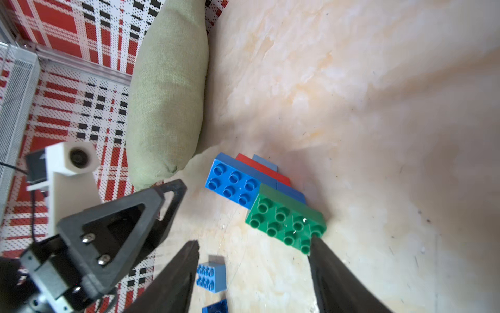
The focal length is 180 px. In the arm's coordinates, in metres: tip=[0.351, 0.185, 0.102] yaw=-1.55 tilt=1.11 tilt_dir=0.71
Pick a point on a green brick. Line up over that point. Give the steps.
Green brick: pixel (287, 222)
Spot straight below the gripper: (340, 239)
Offset right in the picture ≈ -0.025 m
Offset up in the picture ≈ 0.014 m
Picture right, in the arm's axes = (cos(yaw), sin(yaw)) = (cos(-1.55), sin(-1.55)) = (0.021, -1.000)
Picture up, in the arm's axes = (-sin(yaw), cos(yaw)) = (1.000, 0.021)
Move = offset right × picture right + offset up × picture up = -0.025 × (0.021, -1.000) + 0.014 × (1.000, 0.021) = (0.013, 0.025) m
New position = tip + move = (0.351, 0.185) + (0.013, 0.025) = (0.364, 0.210) m
Distance to move = √(0.013² + 0.025²) = 0.028 m
Already lined up (within 0.02 m)? 0.028 ≥ 0.02, so no
